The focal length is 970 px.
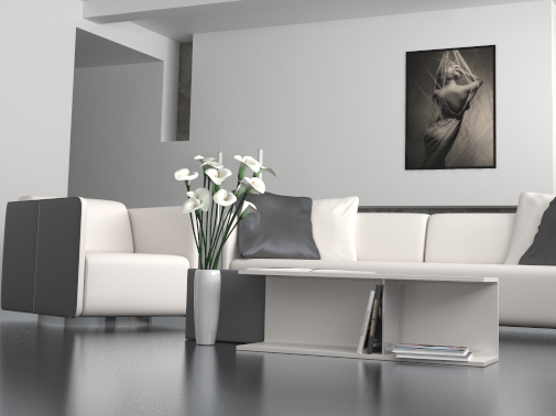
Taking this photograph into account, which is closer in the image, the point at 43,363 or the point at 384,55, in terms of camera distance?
the point at 43,363

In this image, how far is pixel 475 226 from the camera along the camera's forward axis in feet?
19.7

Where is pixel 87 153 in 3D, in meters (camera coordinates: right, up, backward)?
(-1.87, 0.54, -9.45)

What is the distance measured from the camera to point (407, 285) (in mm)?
3929

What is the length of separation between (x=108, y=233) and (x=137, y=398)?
3331 mm

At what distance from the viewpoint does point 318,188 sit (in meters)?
8.41

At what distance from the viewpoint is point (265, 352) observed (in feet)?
12.5

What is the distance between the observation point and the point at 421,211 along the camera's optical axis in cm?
830

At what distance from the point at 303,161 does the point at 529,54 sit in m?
2.09

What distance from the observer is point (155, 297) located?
5.14 m

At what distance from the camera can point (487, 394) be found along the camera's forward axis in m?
2.72

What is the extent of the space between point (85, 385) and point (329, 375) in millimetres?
814

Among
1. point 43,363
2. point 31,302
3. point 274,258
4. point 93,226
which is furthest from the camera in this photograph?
point 274,258

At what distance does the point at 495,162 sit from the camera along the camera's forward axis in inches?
306

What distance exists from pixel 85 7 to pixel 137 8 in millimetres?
519

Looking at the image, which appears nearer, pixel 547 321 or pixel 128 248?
pixel 547 321

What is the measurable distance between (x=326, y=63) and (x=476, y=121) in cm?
143

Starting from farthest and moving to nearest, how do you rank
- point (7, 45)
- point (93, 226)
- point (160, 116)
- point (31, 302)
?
1. point (160, 116)
2. point (7, 45)
3. point (93, 226)
4. point (31, 302)

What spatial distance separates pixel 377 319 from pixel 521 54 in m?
4.65

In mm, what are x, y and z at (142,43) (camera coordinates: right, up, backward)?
(-1246, 1515, -8800)

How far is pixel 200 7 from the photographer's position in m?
7.55

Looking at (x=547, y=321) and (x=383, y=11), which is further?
(x=383, y=11)

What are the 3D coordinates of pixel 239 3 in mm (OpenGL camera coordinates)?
(-299, 1586, -7436)
